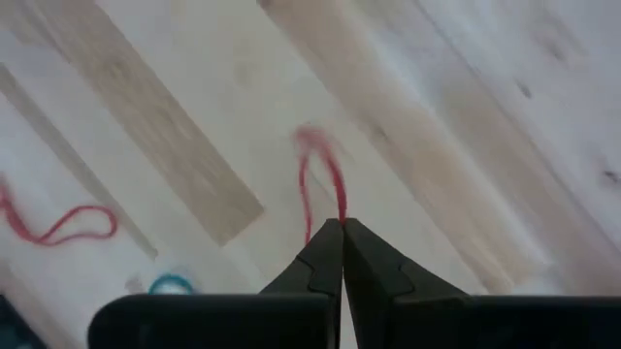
Operator: How far off is the spot at pixel (x=388, y=50) from whoever took this picture?
Robot: roughly 201 mm
Operator: the depth at the spot at pixel (x=51, y=224)?
Robot: roughly 252 mm
Operator: From the camera, how far is the spot at pixel (x=41, y=95)?
Robot: roughly 238 mm
Operator: Hey, which is nearer the camera, the spot at pixel (x=126, y=193) or the spot at pixel (x=458, y=41)?
Robot: the spot at pixel (x=458, y=41)
Operator: What's the length of the vector from the spot at pixel (x=126, y=193) to the spot at pixel (x=41, y=95)?
Robot: roughly 99 mm
